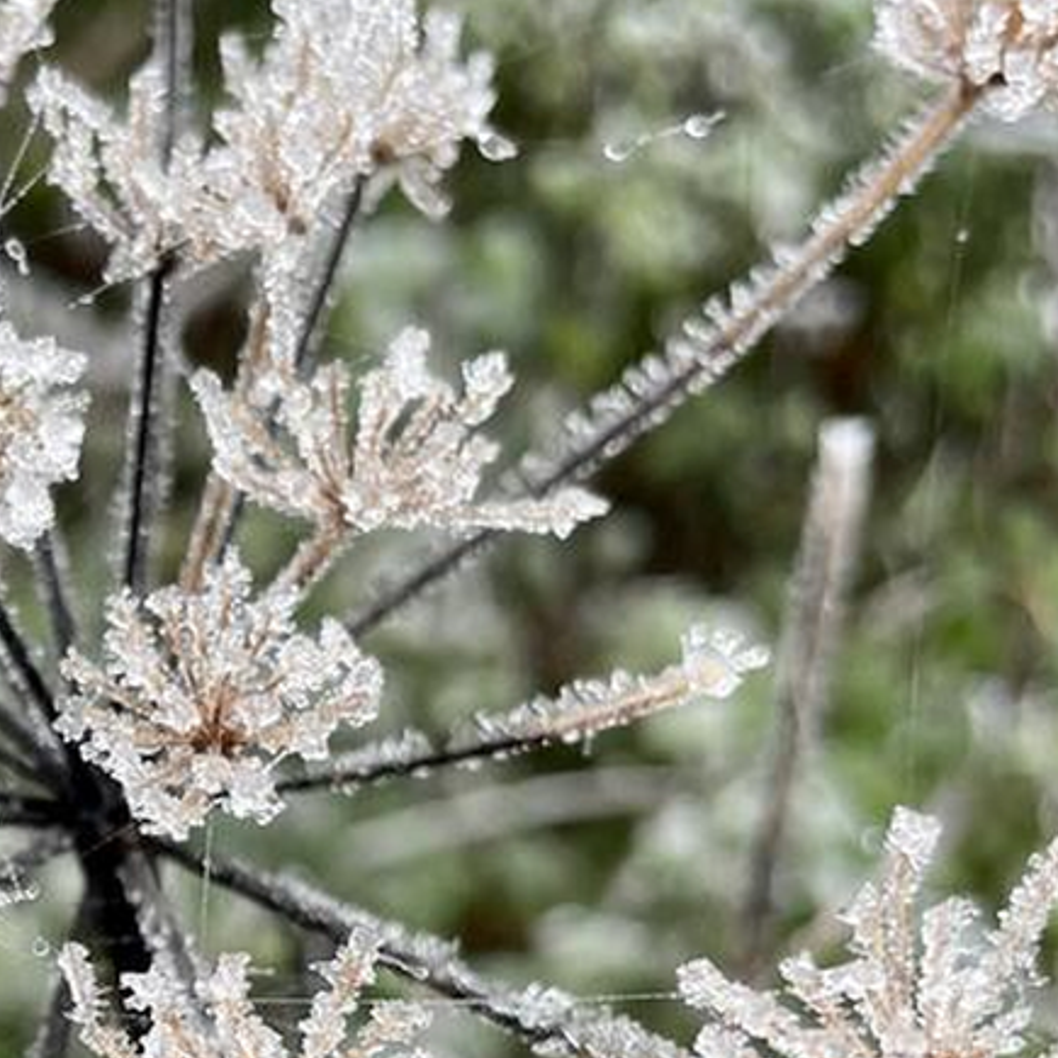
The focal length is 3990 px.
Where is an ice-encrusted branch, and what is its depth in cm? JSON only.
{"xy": [806, 648], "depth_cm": 19.8}
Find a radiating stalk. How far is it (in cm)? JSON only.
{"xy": [711, 334], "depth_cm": 15.3}
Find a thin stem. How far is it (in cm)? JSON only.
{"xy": [152, 290], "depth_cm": 15.0}
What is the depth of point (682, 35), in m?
0.26
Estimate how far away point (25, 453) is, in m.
0.14
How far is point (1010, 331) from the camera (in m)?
0.26
